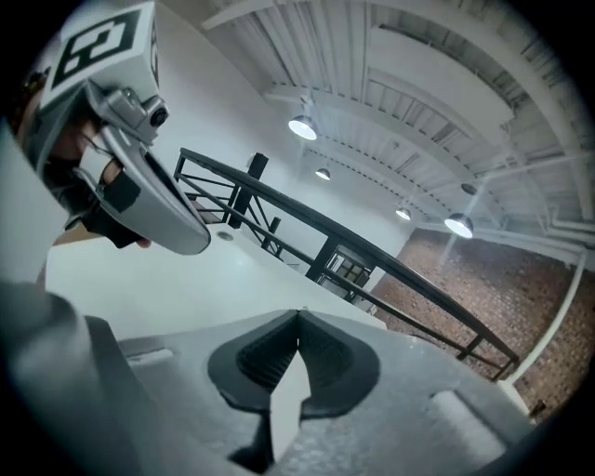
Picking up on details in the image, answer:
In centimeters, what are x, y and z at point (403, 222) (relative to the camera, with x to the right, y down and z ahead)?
(445.9, -81.9, 513.2)

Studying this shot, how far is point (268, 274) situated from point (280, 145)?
4.866 meters

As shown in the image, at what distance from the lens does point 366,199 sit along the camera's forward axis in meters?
5.443

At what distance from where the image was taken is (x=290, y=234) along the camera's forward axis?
6.209 metres

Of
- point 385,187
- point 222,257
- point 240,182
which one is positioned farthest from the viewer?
point 385,187

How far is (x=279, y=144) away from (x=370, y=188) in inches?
155.69

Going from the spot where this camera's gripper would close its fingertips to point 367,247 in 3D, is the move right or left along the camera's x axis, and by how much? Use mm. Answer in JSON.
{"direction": "right", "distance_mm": 308}

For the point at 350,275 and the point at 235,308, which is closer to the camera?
the point at 235,308

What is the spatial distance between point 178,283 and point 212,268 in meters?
0.099

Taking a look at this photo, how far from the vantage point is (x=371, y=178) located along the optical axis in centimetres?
503.7

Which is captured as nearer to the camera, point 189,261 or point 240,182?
point 189,261

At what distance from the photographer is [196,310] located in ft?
0.682

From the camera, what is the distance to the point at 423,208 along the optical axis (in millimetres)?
4307

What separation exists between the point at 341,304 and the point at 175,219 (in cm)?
52.6

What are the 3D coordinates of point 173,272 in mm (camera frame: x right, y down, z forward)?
(-269, 66, 239)

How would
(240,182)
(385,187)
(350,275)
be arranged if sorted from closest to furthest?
1. (240,182)
2. (385,187)
3. (350,275)

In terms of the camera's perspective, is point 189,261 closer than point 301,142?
Yes

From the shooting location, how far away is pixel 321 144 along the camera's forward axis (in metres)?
3.932

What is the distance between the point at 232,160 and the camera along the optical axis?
2.990 m

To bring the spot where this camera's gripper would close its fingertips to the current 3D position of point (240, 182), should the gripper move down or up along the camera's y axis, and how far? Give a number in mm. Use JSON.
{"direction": "up", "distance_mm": 372}

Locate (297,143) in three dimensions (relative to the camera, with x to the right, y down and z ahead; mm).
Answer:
(-66, -3719, 4682)

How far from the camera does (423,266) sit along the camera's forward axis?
360.4 cm

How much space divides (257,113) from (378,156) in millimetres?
3328

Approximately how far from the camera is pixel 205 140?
210.0 cm

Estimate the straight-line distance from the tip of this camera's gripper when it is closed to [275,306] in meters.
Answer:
0.250

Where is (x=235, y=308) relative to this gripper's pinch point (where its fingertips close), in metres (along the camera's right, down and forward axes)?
(-0.124, 0.085, 0.156)

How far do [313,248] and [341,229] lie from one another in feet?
17.932
